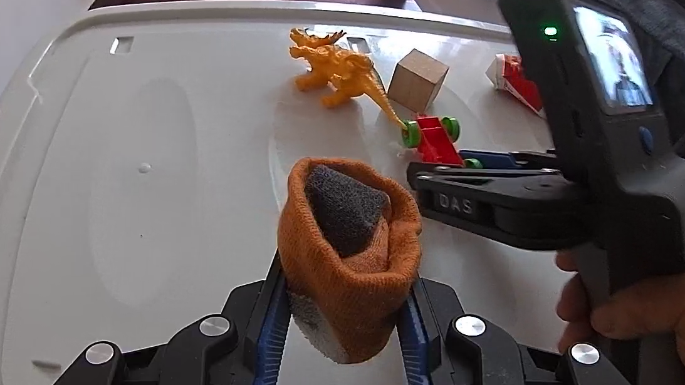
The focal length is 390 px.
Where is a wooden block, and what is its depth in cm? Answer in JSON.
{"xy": [416, 82], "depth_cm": 28.9}
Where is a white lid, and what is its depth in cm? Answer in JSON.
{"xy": [123, 183], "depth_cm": 20.7}
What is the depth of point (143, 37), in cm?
30.9
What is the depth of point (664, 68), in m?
0.329
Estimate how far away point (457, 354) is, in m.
0.074
